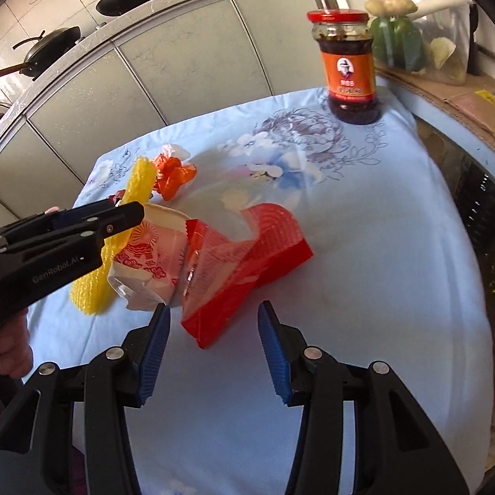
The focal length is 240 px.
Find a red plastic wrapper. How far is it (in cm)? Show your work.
Location: (222, 268)
Edge pixels: (183, 296), (284, 208)
Size in the image = sqrt((284 - 183)**2 + (296 - 208)**2) = 134 px
Actual size ~ 8.6 cm
Depth = focal length * actual size / size in the image = 240 * 8.6 / 134 = 15.4 cm
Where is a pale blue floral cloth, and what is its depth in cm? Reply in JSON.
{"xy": [390, 285], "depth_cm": 12.4}
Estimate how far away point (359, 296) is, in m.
0.131
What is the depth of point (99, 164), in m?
0.414
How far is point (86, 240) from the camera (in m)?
0.103
